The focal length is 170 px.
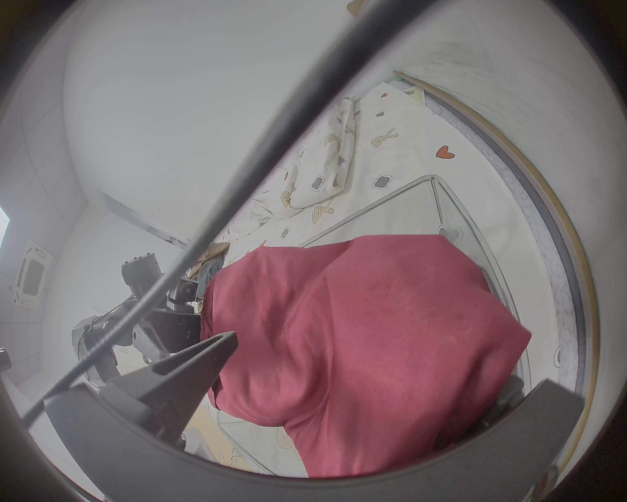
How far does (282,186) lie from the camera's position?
0.58 meters

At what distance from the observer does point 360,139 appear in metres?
0.48

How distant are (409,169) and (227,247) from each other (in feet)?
3.50

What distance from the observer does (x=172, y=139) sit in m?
0.88

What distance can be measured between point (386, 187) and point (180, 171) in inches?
64.56

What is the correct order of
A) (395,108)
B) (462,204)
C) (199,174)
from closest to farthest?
1. (462,204)
2. (395,108)
3. (199,174)

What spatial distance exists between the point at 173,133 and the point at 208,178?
1.508 ft

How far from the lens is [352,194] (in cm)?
39.0

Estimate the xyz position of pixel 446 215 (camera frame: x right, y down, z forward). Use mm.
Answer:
(205, -55, 216)

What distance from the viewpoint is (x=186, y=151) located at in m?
0.98

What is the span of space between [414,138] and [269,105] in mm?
824

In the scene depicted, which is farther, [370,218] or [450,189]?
[370,218]

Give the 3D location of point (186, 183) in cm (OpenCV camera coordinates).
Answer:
(-116.4, -62.3, 128.0)

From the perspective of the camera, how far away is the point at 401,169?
0.32 meters

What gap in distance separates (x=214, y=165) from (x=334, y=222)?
1.23 m

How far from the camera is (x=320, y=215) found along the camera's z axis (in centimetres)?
45.0

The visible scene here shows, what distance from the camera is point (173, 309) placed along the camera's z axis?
0.17 m

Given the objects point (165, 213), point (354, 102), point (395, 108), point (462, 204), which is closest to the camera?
point (462, 204)

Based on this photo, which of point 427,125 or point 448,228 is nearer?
point 448,228

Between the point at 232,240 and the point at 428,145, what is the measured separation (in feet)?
3.62

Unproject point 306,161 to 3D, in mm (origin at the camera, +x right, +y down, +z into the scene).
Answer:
(-21, -304, 532)

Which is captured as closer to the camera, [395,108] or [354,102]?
[395,108]

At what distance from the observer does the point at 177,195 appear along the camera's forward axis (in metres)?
1.43
